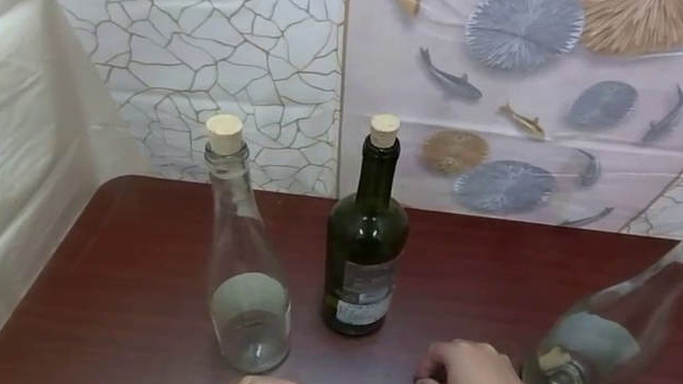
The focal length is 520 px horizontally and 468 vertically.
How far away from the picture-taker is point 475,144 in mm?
600

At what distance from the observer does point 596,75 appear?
495mm

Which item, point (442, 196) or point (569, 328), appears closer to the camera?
point (569, 328)

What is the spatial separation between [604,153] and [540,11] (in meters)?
0.219

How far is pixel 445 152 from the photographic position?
61.6cm

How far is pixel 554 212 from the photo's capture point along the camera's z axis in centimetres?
69.0

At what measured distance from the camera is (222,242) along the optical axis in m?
0.409

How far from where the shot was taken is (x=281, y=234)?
0.766 m

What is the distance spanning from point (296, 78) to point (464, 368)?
36.0cm

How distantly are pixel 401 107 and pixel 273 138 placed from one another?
16.6cm

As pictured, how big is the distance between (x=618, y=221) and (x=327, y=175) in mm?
398

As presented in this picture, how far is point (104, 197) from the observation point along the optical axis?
74.5cm

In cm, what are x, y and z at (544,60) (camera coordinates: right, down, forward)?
(19.0, -13.7, 48.9)

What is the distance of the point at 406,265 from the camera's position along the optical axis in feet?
2.210

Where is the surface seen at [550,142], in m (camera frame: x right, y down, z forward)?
(0.229, -0.061, 0.571)

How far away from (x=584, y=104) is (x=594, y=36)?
8.8cm

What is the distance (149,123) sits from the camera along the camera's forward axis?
64.7cm

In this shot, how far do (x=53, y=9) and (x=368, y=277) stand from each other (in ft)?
1.413

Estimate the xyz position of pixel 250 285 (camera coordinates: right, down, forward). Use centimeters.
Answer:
(-8.7, 9.9, 49.6)
